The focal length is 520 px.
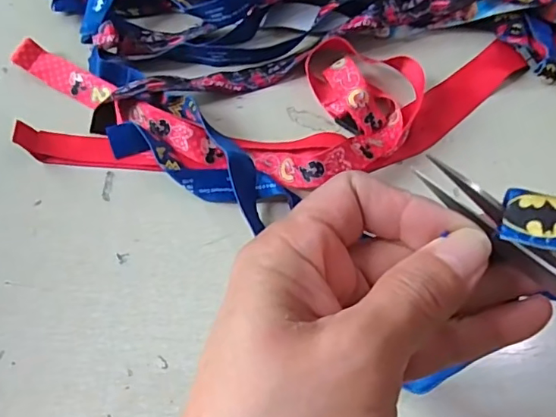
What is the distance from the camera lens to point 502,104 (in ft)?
1.190

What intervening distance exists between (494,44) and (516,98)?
0.053 m

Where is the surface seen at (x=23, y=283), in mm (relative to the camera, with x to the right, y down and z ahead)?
(-140, 42, 274)

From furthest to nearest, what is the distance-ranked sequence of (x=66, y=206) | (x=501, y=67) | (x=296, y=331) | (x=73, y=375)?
(x=501, y=67) > (x=66, y=206) > (x=73, y=375) > (x=296, y=331)

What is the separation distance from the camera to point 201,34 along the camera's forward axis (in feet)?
1.222

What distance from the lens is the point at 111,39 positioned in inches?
13.82

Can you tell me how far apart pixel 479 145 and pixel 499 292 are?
0.198 m

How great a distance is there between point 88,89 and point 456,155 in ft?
0.815

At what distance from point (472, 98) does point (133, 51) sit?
0.242 metres

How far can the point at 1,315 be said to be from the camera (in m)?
0.264

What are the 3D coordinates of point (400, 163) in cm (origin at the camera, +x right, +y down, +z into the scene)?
(7.8, -2.9, 33.7)

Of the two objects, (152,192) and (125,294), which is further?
(152,192)

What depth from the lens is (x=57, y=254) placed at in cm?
28.6

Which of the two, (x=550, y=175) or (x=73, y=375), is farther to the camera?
(x=550, y=175)

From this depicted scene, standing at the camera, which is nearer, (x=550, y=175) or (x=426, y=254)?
(x=426, y=254)

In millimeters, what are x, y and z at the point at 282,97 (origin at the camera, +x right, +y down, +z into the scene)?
(3, -77, 358)

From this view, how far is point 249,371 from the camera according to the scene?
12.7 centimetres

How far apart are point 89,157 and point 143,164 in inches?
1.35

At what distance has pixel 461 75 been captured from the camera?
1.242 feet

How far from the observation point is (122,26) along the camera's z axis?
369 millimetres

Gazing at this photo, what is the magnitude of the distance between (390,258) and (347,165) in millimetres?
140

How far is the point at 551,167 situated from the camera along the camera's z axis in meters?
0.342

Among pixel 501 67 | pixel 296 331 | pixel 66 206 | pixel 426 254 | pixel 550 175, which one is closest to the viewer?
pixel 296 331
